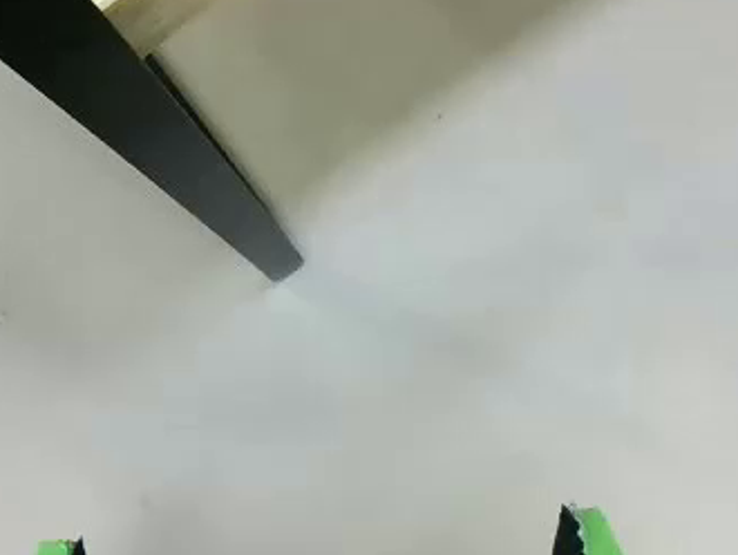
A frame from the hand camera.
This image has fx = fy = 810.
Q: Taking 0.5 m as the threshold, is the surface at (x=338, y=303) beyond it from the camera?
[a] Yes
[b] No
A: b
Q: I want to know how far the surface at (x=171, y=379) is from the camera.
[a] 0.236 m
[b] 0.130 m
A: a
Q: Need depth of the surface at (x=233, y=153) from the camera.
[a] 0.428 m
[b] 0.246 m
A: b
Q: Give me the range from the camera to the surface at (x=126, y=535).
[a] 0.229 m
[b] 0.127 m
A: a
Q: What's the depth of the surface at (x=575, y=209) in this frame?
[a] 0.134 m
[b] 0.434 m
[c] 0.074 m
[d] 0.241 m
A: d
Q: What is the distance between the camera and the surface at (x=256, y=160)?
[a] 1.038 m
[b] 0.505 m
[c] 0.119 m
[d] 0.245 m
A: d
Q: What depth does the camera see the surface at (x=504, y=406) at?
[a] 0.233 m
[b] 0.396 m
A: a
